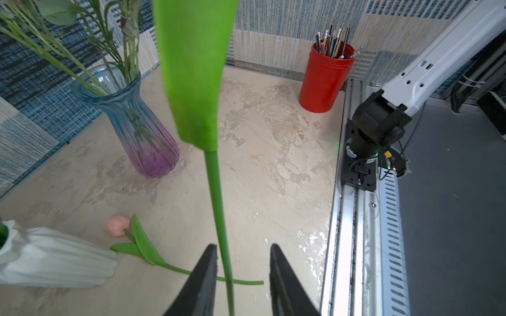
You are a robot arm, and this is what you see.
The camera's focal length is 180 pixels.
Getting the fingertips onto the white vase requires moving 9.4 inches to the left, 4.4 inches down and 2.9 inches forward.
To line the gripper up with the pink tulip, it needs to move 9.6 inches to the left.
The forward distance from the fingertips along the gripper's axis to the pink tulip is 7.4 inches.
